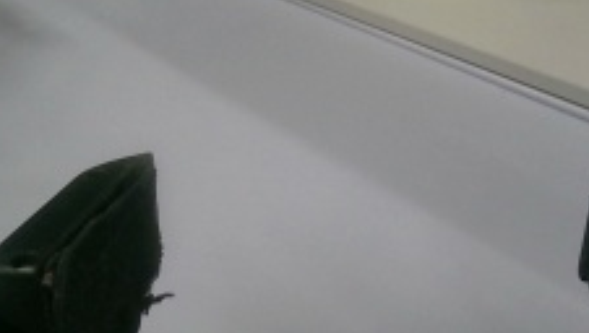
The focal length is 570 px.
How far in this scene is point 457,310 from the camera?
187 millimetres

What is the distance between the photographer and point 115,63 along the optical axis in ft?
1.071

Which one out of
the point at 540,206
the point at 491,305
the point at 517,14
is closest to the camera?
the point at 491,305

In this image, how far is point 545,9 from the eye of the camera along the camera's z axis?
0.275m

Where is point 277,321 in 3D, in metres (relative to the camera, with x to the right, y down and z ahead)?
(-0.006, 0.053, 0.196)

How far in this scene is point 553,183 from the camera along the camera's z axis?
8.54 inches

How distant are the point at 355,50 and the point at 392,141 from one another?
0.072 m

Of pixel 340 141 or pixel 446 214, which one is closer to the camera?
pixel 446 214

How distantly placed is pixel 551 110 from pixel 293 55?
13.3 cm

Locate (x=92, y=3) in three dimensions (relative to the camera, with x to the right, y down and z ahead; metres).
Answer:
(-0.134, -0.109, 0.381)

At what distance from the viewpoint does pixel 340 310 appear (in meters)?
0.195

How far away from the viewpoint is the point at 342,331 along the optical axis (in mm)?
189

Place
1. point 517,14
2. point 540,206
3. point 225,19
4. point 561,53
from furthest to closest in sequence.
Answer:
point 225,19, point 517,14, point 561,53, point 540,206

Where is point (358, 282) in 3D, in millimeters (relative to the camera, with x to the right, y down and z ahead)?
(23, 41, 201)

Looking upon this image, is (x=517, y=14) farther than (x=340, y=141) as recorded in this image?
Yes

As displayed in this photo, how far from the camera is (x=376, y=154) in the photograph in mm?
244

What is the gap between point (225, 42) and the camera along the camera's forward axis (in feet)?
1.059

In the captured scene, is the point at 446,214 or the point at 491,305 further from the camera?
the point at 446,214

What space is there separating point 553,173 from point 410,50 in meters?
0.103

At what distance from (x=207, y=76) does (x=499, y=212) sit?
167 mm

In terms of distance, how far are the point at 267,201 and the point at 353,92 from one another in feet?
0.248

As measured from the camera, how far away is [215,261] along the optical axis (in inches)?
8.59

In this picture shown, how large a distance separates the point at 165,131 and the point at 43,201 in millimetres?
63
